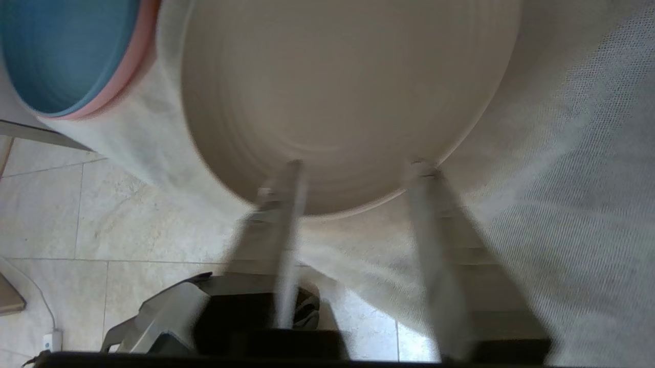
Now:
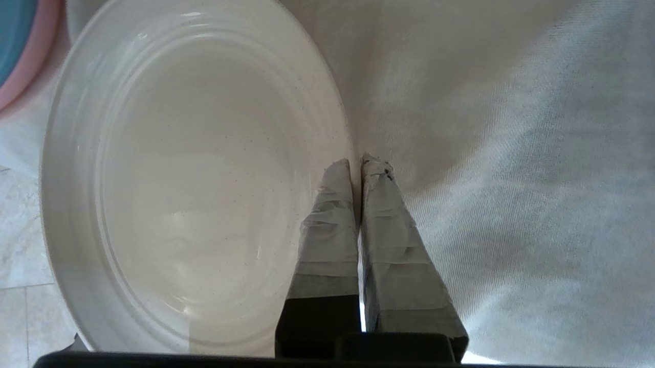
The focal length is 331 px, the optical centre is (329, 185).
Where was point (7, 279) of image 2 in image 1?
[96, 252]
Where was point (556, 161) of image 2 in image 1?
[595, 185]
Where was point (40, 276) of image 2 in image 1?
[120, 254]
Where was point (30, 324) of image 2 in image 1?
[108, 293]
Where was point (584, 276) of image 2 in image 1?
[621, 312]
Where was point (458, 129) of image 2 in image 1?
[491, 145]
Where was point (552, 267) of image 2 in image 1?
[585, 298]
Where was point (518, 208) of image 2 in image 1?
[550, 231]
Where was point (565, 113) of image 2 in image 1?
[609, 136]
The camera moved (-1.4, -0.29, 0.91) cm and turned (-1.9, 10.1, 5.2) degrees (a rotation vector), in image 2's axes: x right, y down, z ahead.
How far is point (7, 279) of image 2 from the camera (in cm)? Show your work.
Match in image 1: (96, 252)
Lens distortion: small
With the camera's turn undone = (96, 252) rotated by (1.9, -10.1, -5.2) degrees = (6, 277)
Parallax in y = 277 − 279 = -2 px, too small to triangulate
Depth ≈ 94.6 cm
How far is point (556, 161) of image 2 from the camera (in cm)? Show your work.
Match in image 1: (595, 185)
Lens distortion: small
With the camera's turn undone = (595, 185) rotated by (1.9, -10.1, -5.2) degrees = (509, 156)
Parallax in x = 509 − 556 = -47 px
Pixels from centre = 509 − 329 = 180 px
Depth = (focal length × move right − pixels from centre × move ahead) ÷ parallax = (331 × (-1.4) − 180 × 0.91) ÷ (-47) = (-463.4 − 163.8) ÷ (-47) = -627.2 ÷ (-47) = 13.3 cm
